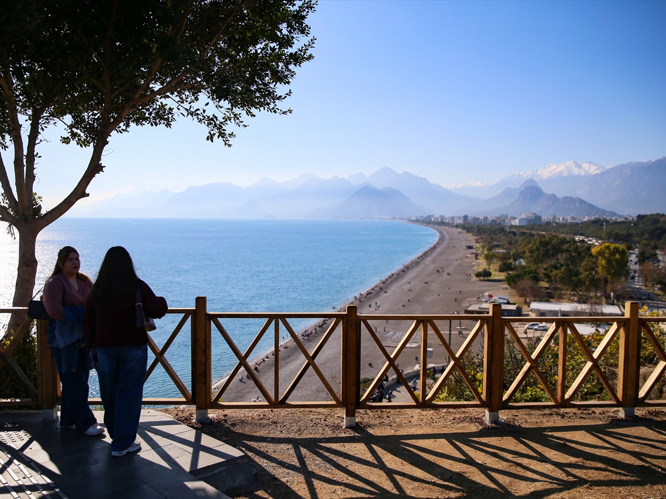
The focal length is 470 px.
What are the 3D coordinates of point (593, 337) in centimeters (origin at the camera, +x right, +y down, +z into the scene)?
(755, 256, 1357)

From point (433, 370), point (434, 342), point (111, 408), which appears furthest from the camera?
point (434, 342)

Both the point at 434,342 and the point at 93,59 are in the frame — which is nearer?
the point at 93,59

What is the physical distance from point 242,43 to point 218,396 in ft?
15.2

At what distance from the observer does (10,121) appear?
5.80m

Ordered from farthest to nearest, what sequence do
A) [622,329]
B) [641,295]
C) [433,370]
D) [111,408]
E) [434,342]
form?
[641,295]
[434,342]
[433,370]
[622,329]
[111,408]

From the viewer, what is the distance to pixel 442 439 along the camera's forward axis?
15.3ft

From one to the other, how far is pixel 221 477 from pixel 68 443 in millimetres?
1407

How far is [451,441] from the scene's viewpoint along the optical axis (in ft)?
15.1

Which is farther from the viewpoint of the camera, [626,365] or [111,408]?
[626,365]

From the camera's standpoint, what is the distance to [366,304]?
51.3 meters

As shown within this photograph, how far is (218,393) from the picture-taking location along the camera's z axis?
4894 millimetres

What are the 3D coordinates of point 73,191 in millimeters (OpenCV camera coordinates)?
(-3248, -722, 5860)

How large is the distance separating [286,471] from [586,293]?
54.1 m

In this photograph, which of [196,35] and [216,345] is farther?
[216,345]

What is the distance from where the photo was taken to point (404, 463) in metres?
4.13

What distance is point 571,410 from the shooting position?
549 centimetres

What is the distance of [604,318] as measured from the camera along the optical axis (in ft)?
17.2

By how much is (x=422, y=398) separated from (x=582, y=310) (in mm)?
37449

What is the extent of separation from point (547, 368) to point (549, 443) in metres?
7.03

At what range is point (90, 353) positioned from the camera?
3963 mm

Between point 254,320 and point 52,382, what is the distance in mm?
43126

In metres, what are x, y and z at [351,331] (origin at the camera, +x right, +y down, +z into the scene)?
(0.18, 0.82, 4.65)
